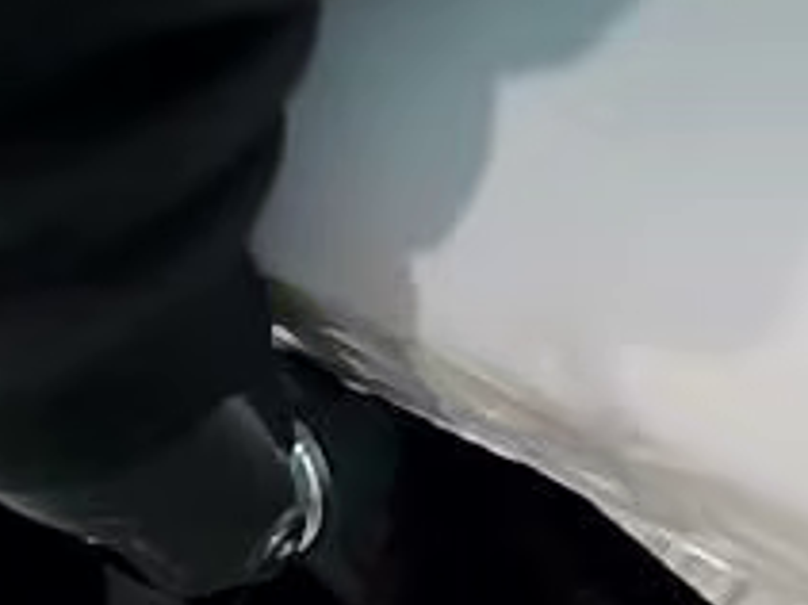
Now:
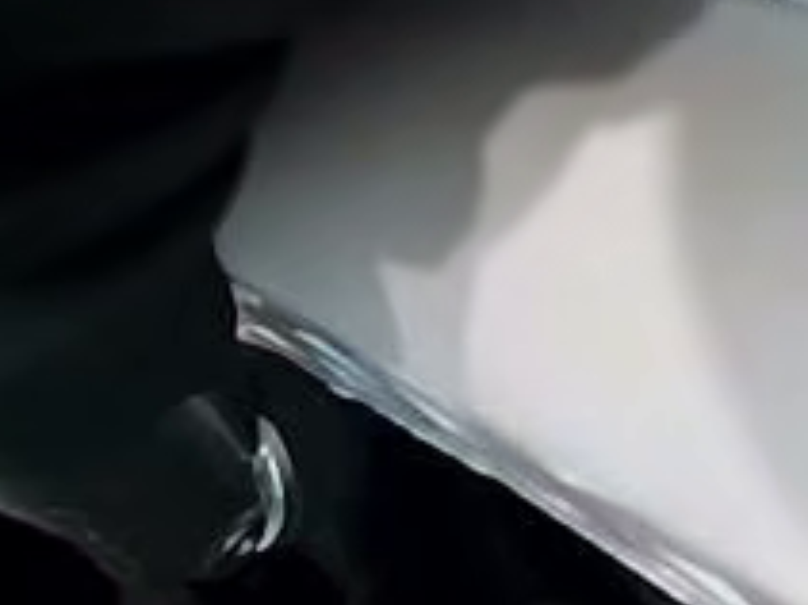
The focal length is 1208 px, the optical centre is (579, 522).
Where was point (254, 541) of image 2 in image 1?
on the gripper
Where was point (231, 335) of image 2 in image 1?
on the gripper
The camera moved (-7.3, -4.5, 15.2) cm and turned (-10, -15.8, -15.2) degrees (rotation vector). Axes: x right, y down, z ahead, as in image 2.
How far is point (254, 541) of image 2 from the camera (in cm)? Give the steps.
Same point in image 1: it moves with the camera, so can't triangulate
Depth by eye ≈ 10.2 cm
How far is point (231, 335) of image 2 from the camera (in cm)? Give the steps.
Same point in image 1: it moves with the camera, so can't triangulate
Depth by eye ≈ 8.5 cm
